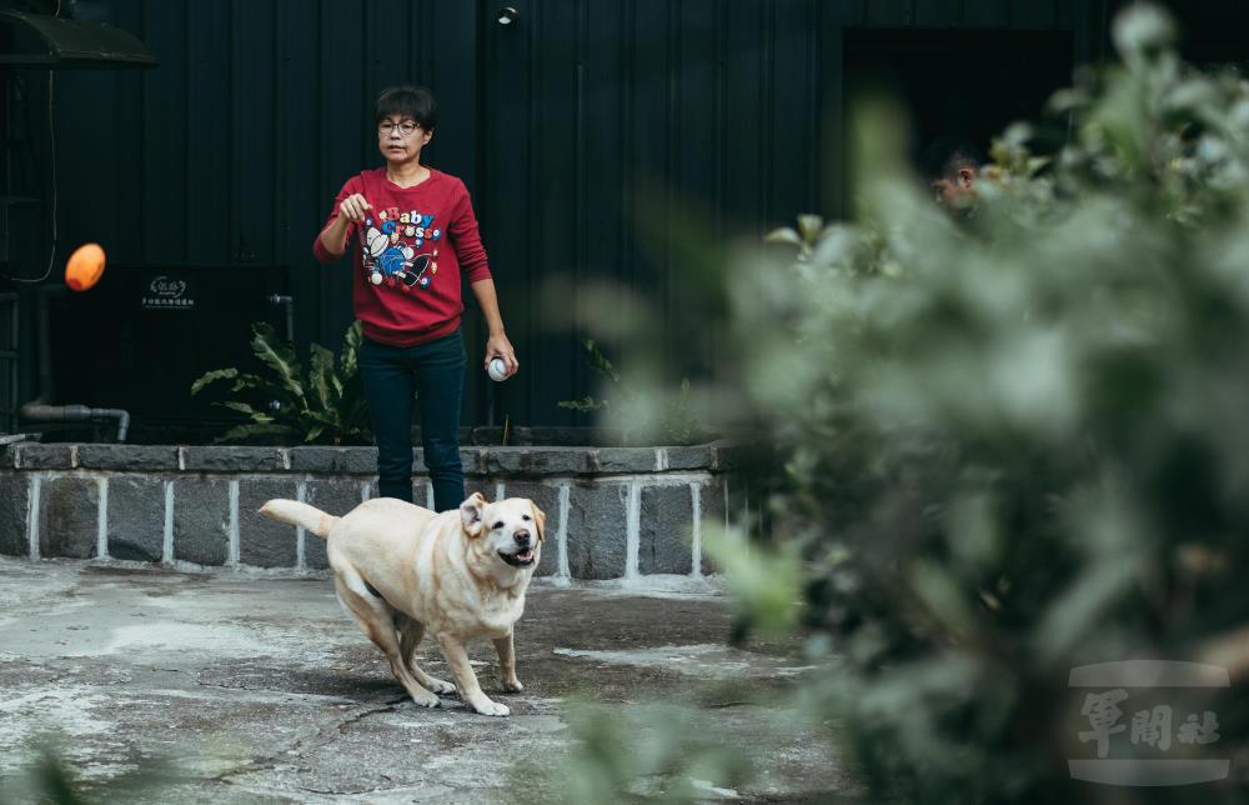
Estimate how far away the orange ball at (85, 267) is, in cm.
906.2
